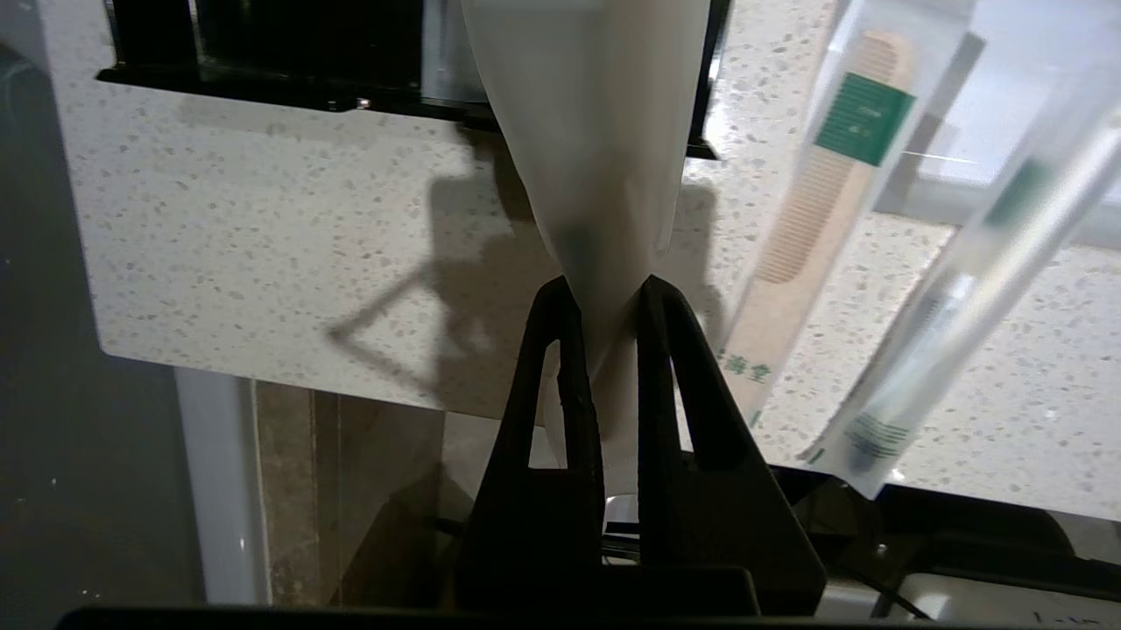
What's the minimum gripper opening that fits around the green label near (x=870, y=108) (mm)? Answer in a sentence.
The green label near (x=870, y=108) is roughly 28mm across.

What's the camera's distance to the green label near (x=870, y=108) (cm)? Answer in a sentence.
The depth of the green label near (x=870, y=108) is 22.1cm.

